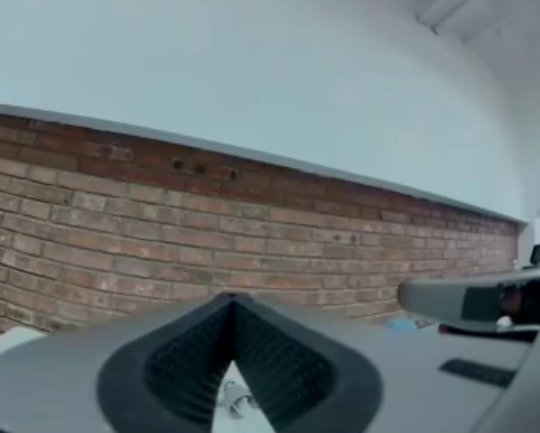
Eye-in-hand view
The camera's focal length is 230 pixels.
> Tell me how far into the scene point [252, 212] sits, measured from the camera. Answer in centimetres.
81.6 cm
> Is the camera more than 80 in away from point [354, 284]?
nope
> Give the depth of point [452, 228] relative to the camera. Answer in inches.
51.2 in
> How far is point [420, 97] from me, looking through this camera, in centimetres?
108.0 cm
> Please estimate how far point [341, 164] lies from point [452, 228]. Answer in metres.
1.033 m
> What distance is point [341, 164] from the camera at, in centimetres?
80.3 cm
